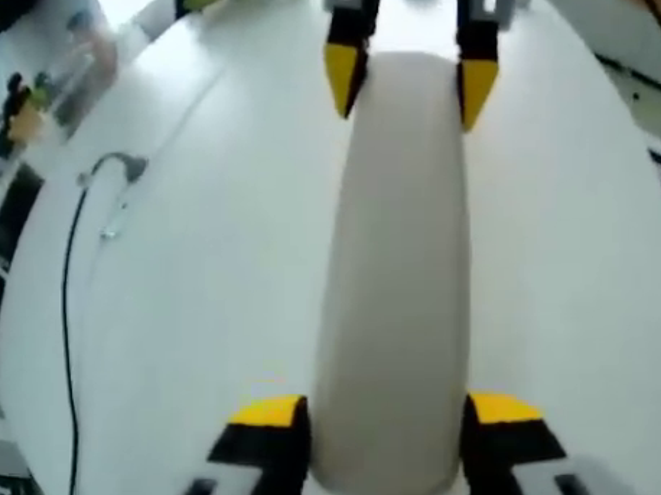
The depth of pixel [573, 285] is 154 millimetres.
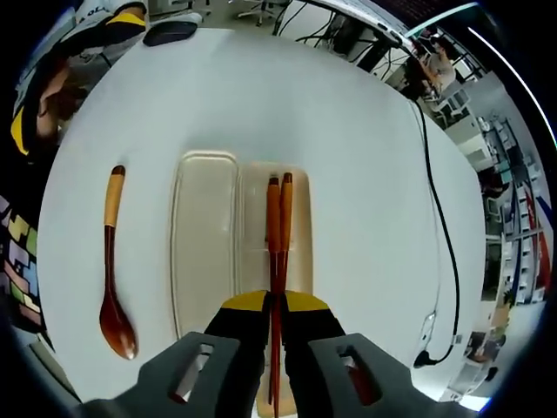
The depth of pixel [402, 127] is 240 millimetres.
